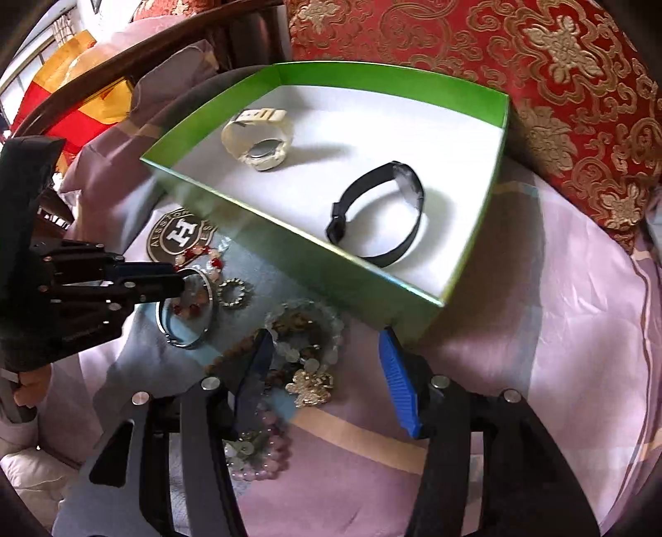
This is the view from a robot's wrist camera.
What depth would a depth sensor at the camera report for the spot at pixel (x=148, y=200)?
About 229 millimeters.
So how far away from us is the spot at pixel (x=384, y=293) in this picture?
About 91 millimeters.
Tell me the distance from the camera to the spot at pixel (x=315, y=74).
About 231 millimeters.
Is the separation between the spot at pixel (x=381, y=260) and the camera under 300 millimeters?
Yes.
Tell which is farther away: the spot at pixel (x=247, y=448) or the spot at pixel (x=157, y=347).
The spot at pixel (x=157, y=347).
How far away does the spot at pixel (x=519, y=245) sit from the point where this was shot?
About 143 millimeters.
